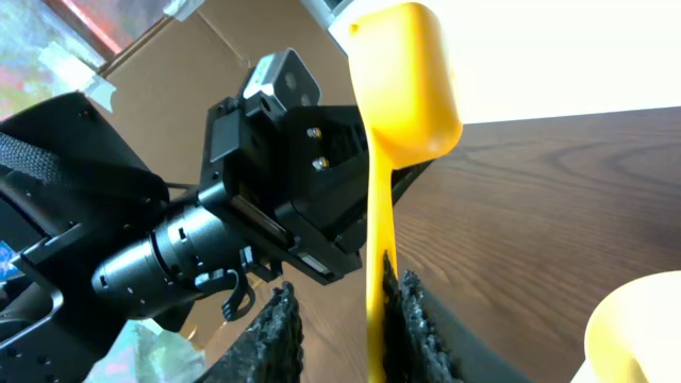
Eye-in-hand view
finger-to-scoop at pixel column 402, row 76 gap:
7 cm
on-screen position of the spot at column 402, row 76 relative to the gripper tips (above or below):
above
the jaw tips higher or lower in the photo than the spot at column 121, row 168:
lower
